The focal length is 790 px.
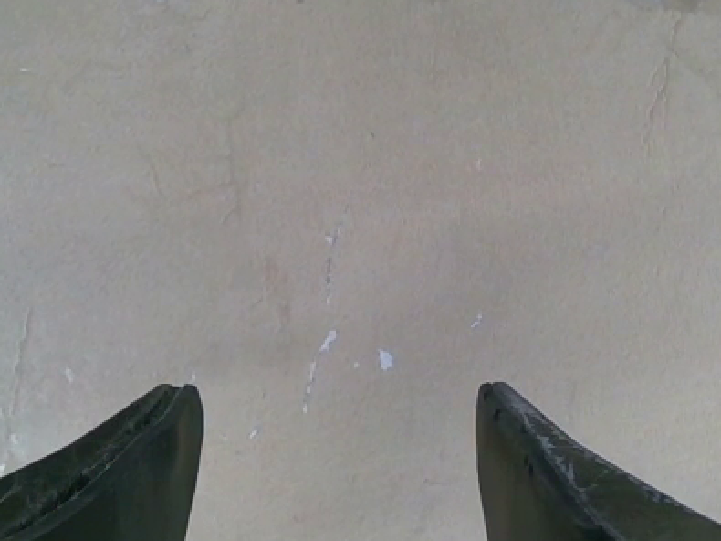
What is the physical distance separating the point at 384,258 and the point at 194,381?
0.08 meters

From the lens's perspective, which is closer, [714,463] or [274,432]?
[274,432]

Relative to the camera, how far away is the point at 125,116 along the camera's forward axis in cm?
27.8

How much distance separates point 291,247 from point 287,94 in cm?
5.7

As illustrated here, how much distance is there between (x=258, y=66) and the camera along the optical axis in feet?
0.94

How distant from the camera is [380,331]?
0.933ft

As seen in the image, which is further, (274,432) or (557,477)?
(274,432)

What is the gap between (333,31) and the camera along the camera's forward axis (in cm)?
29.3

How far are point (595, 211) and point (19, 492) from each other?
25.4 centimetres

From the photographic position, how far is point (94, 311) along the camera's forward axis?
270 millimetres

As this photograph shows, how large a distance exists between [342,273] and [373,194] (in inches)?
1.23

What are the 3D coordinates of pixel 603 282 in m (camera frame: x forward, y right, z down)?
(0.300, 0.094, 0.005)

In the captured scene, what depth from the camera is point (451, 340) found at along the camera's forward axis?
11.34 inches

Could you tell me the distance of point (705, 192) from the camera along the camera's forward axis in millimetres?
310

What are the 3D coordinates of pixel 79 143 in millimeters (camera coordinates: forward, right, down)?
(275, -98, -44)

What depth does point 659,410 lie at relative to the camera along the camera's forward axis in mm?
298

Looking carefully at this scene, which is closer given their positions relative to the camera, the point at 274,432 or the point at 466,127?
the point at 274,432
